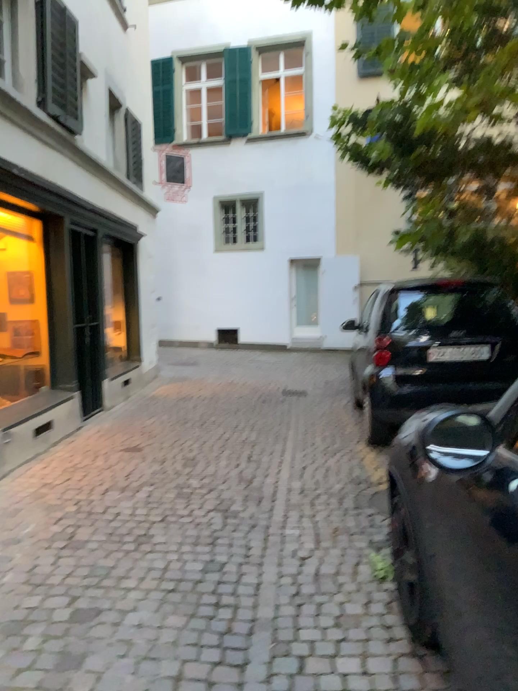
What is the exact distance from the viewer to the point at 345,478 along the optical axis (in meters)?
4.21

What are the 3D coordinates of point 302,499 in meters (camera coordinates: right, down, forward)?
(0.29, 1.07, 3.80)

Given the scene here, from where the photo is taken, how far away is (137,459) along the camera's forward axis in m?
4.70

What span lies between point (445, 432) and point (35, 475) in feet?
11.8

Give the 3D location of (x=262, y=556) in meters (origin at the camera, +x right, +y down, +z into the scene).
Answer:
(0.02, 1.13, 2.98)

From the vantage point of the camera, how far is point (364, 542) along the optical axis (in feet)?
10.2

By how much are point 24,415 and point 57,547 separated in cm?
190

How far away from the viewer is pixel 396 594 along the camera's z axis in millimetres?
2529

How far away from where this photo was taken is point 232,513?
357cm

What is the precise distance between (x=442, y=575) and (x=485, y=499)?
2.00ft

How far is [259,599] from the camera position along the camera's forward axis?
2.57m

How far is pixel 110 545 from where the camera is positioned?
3.10 metres

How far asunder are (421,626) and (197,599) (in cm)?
96

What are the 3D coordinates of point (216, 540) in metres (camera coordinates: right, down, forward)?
(-0.23, 1.12, 3.17)

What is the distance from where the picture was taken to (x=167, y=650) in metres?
2.21

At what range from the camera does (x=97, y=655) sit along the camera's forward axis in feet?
7.13
